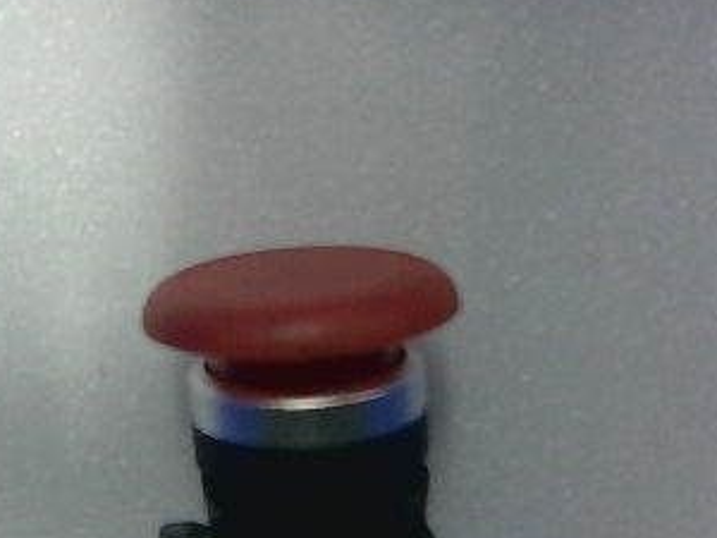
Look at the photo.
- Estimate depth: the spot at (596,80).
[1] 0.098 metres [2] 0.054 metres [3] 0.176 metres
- 3
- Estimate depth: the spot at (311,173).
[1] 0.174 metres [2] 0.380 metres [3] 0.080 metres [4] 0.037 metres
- 1
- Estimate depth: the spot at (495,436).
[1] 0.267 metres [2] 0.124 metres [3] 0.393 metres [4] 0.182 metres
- 4
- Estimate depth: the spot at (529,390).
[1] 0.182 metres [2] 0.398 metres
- 1
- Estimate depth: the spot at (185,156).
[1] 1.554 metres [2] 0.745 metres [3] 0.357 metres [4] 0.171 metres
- 4
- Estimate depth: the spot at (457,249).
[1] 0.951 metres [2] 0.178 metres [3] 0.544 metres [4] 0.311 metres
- 2
